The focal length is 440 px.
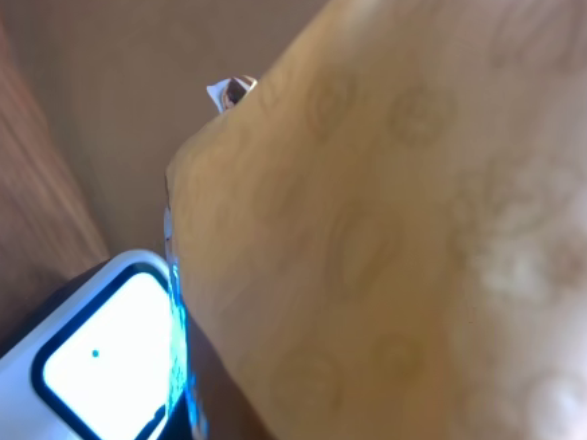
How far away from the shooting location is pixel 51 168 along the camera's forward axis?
1.010 feet

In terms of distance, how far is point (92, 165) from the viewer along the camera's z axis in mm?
331

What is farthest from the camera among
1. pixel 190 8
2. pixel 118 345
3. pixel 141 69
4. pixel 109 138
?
pixel 109 138

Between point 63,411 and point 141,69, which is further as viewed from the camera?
point 141,69

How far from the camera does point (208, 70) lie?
0.923 ft

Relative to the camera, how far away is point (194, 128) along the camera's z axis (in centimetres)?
29.3

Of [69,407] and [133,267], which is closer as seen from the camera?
[69,407]

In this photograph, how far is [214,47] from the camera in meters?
0.28

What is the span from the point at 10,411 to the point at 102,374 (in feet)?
0.13

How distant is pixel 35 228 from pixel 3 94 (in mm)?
105

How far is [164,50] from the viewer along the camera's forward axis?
0.954 ft

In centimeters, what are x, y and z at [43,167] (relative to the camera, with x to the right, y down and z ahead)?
(-18.2, -3.9, 30.1)

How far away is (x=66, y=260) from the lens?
28.8 cm

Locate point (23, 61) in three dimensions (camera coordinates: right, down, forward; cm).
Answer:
(-21.1, -12.5, 32.3)

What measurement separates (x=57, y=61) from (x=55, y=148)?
7.1 cm

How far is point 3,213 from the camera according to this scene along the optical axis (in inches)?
10.33

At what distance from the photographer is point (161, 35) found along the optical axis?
29.0 cm

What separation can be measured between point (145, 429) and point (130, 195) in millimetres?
173

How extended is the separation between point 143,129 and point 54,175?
75mm

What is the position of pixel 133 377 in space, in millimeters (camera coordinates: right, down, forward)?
(-81, 80, 213)

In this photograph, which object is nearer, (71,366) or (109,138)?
(71,366)

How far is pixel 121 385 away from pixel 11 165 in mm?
175

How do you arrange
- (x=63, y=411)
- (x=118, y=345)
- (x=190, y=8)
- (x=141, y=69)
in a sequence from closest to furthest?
(x=63, y=411)
(x=118, y=345)
(x=190, y=8)
(x=141, y=69)
